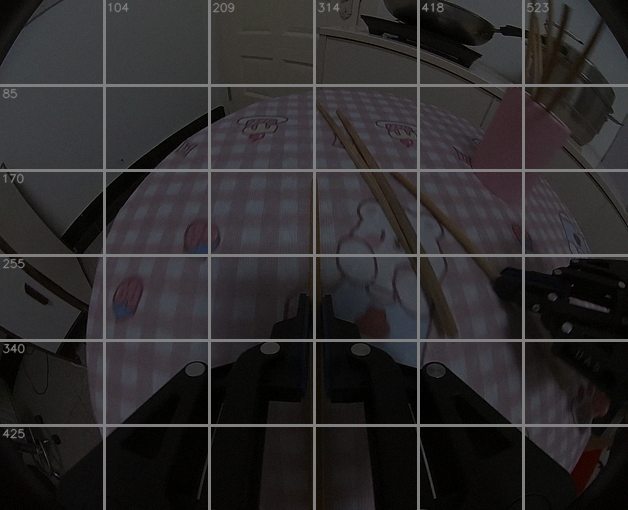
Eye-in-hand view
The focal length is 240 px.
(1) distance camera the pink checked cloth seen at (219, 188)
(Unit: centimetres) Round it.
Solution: The pink checked cloth seen at (219, 188) is at a depth of 17 cm.
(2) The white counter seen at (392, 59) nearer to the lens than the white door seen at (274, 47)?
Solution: yep
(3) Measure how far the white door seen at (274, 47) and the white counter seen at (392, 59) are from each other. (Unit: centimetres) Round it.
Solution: Measured in 3D, the distance from the white door seen at (274, 47) to the white counter seen at (392, 59) is 90 cm.
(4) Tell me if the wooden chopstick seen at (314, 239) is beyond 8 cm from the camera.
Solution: yep
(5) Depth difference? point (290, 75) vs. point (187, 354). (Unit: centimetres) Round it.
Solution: Taking point (187, 354) as the reference, point (290, 75) is farther away by 92 cm.
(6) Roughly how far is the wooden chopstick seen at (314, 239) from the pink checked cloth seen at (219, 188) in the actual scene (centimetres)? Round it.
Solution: Measured point to point, the wooden chopstick seen at (314, 239) and the pink checked cloth seen at (219, 188) are 9 cm apart.
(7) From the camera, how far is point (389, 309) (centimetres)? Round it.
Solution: Relative to the camera, point (389, 309) sits at a depth of 13 cm.
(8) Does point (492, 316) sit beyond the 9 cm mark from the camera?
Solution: yep
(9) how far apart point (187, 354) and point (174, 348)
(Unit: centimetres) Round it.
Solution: distance from point (187, 354) to point (174, 348) is roughly 1 cm
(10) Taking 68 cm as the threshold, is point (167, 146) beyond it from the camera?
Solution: yep
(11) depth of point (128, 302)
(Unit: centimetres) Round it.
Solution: Point (128, 302) sits 12 cm from the camera.
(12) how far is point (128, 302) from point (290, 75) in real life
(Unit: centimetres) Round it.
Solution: Straight-line distance, point (290, 75) to point (128, 302): 128 cm.
